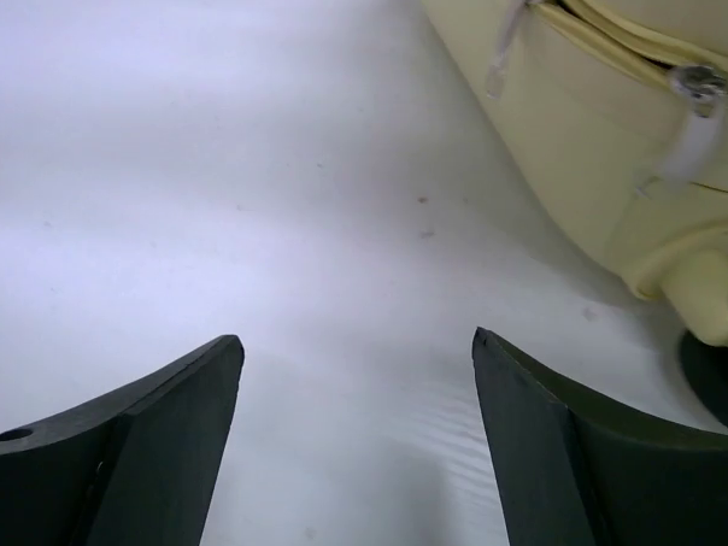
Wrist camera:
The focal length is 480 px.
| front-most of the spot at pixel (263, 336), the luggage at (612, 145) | the luggage at (612, 145) |
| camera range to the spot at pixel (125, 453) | 81 millimetres |
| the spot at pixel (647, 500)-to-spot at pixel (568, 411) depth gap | 28 millimetres |
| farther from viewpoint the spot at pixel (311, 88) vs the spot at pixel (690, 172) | the spot at pixel (311, 88) |
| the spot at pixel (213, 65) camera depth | 375 millimetres |
